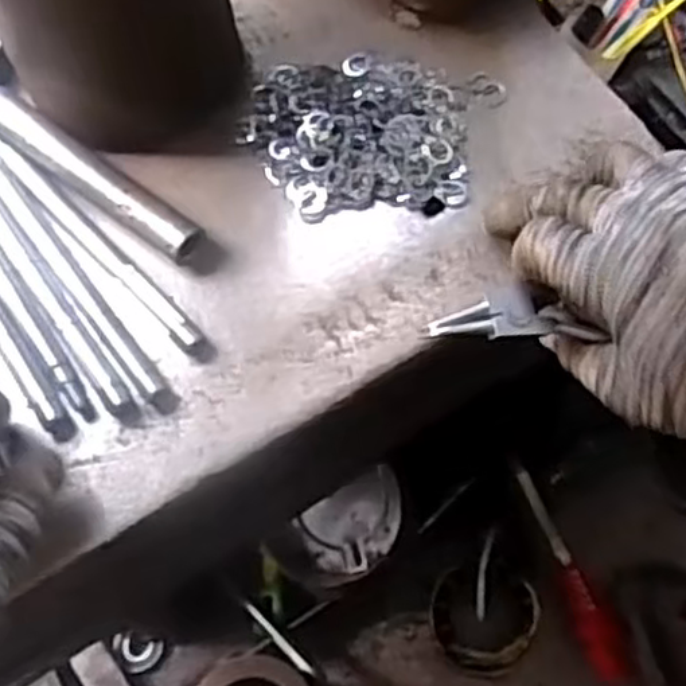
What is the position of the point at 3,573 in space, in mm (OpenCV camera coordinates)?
(-118, 80, 351)

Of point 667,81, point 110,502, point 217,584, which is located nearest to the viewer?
point 110,502

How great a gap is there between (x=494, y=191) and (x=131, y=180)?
0.178 m

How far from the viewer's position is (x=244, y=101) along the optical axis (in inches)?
19.51

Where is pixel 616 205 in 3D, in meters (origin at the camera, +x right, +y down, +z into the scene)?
(0.113, -0.057, 0.387)

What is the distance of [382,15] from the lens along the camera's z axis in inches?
20.61

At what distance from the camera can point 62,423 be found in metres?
0.430

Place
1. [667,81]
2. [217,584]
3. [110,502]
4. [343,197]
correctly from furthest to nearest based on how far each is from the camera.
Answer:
[217,584], [667,81], [343,197], [110,502]

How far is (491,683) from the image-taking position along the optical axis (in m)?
0.811

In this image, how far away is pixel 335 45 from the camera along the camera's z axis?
0.516 m

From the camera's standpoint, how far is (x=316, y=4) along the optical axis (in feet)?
1.743

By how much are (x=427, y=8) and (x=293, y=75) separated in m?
0.086

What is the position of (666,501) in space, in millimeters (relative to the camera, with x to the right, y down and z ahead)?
(284, 138, 841)

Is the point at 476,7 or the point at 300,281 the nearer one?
the point at 300,281

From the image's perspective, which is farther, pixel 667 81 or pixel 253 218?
pixel 667 81

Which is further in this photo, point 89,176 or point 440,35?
point 440,35

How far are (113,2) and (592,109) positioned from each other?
9.63 inches

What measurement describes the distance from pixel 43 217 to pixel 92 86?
0.068 meters

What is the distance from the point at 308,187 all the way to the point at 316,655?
45.9 centimetres

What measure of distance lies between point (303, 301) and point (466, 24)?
18.6 centimetres

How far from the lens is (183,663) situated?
0.808 metres

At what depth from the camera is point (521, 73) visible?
496 mm

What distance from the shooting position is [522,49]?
19.74 inches
